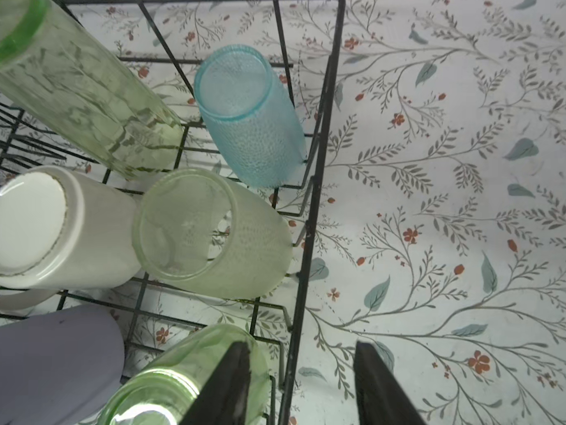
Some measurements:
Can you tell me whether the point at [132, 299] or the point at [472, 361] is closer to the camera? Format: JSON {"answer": "point at [472, 361]"}
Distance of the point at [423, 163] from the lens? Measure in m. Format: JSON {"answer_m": 0.261}
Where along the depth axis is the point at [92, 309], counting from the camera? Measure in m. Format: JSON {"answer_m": 0.257}
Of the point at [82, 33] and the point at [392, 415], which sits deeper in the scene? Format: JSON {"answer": "point at [82, 33]"}
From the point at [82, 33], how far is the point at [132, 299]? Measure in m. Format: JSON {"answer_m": 0.221}
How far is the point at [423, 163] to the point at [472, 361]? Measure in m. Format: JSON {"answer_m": 0.165}
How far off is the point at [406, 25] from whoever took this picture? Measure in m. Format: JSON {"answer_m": 0.300}
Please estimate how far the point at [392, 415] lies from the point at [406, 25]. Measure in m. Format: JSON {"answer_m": 0.361}
